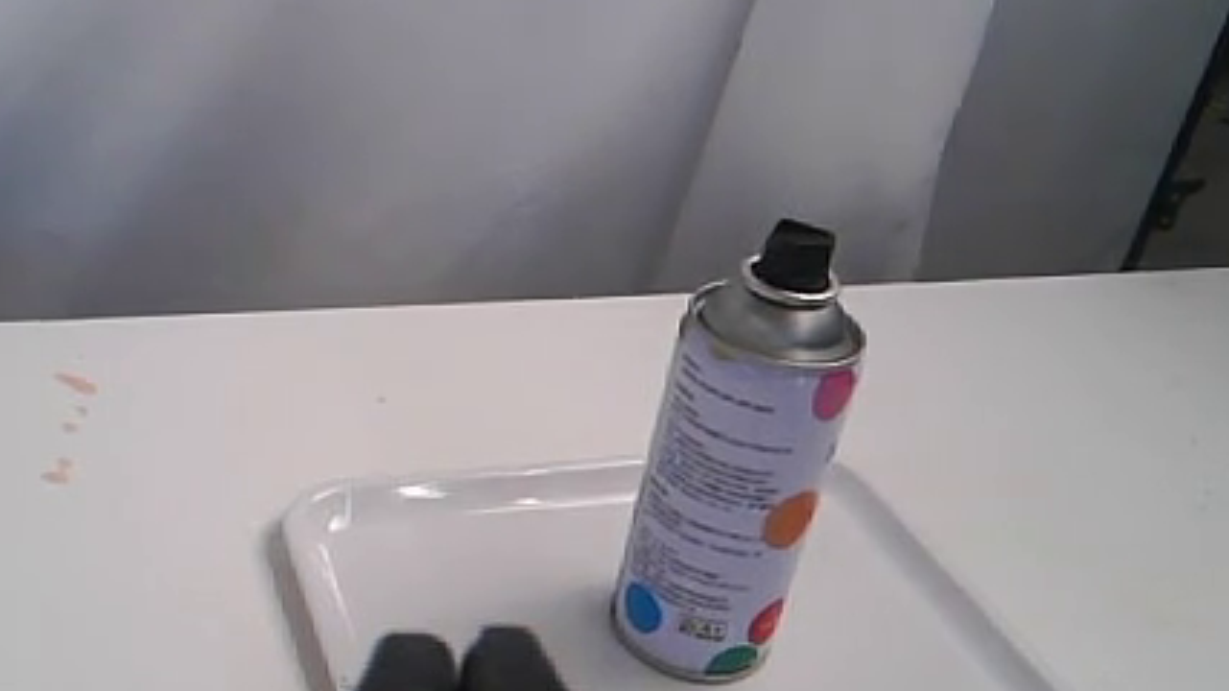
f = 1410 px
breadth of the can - 59 mm.
